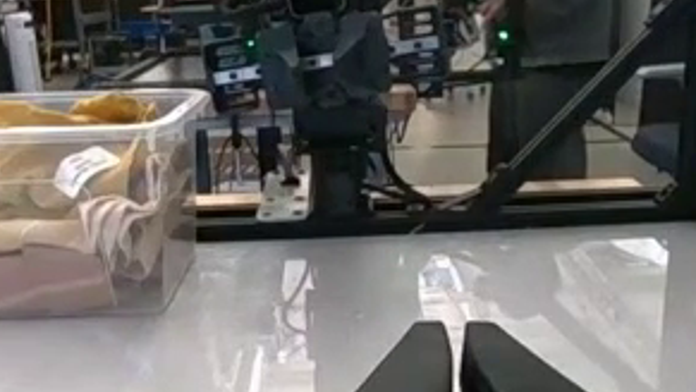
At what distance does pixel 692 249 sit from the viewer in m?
0.687

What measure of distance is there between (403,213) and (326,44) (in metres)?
0.242

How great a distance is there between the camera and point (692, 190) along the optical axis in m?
0.759

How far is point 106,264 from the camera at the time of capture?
60.6 centimetres

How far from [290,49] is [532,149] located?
0.291 m

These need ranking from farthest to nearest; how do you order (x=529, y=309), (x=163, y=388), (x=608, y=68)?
(x=608, y=68)
(x=529, y=309)
(x=163, y=388)

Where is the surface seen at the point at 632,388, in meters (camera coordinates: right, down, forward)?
(0.176, 0.119, 0.465)

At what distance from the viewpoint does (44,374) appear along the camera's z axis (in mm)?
530

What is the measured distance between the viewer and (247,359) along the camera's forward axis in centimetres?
53.2

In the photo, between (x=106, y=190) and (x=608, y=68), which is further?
(x=608, y=68)

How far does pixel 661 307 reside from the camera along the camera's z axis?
57.8cm

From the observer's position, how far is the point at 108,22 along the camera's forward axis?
185.72 inches

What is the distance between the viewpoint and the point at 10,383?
0.518 m

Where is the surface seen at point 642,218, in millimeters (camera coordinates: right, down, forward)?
(302, 23, 778)

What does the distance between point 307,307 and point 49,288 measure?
200mm

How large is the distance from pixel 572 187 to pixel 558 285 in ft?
0.825

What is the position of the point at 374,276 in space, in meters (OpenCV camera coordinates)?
(0.023, 0.070, 0.669)

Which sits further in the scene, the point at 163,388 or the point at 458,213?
the point at 458,213

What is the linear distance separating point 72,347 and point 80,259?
0.073 m

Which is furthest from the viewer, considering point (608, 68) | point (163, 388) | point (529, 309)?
point (608, 68)

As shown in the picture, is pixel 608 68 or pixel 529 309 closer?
pixel 529 309

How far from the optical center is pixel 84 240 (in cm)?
60.0

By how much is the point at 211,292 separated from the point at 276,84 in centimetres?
18.4
